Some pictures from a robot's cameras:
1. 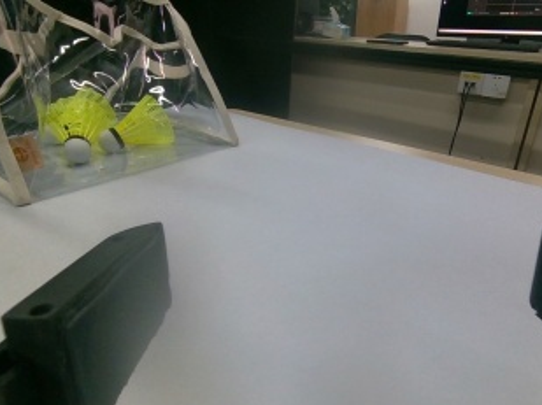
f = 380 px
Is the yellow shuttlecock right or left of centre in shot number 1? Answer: left
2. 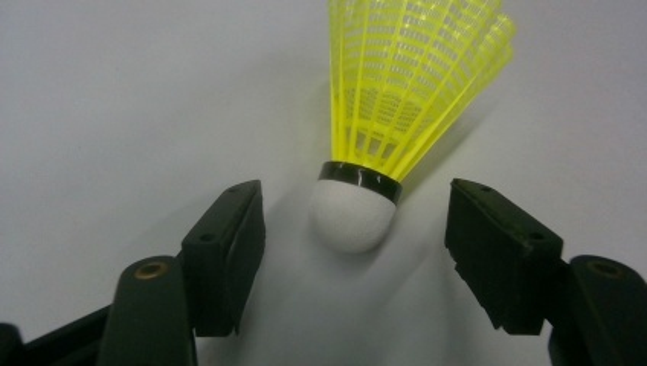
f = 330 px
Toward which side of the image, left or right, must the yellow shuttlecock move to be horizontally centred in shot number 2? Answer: left
